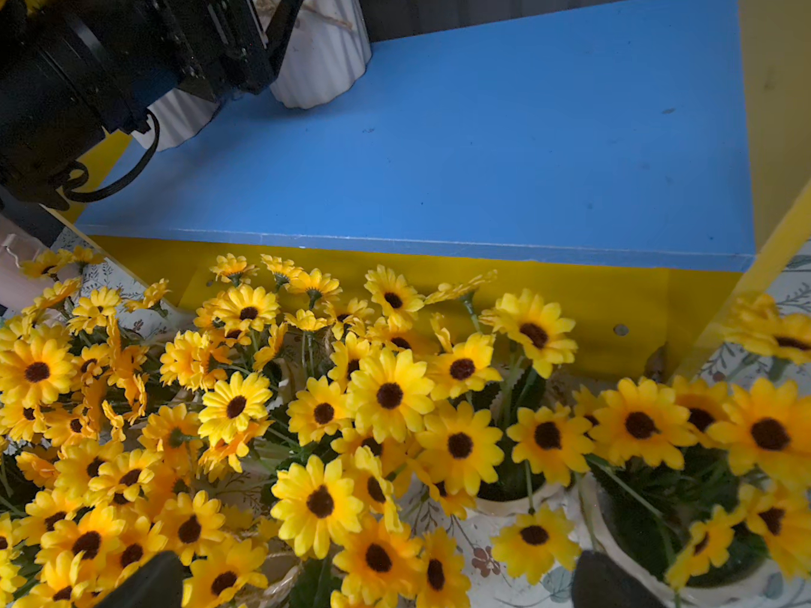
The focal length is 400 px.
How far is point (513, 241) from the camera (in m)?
0.218
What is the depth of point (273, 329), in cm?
28.2
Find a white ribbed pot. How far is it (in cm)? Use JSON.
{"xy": [326, 57], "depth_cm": 30.8}
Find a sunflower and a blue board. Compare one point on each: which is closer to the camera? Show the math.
Sunflower: at (778, 432), depth ≈ 14.5 cm
Blue board: at (546, 137), depth ≈ 24.2 cm
Comparison: 14.5 < 24.2
Closer to the camera: sunflower
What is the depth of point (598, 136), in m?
0.231
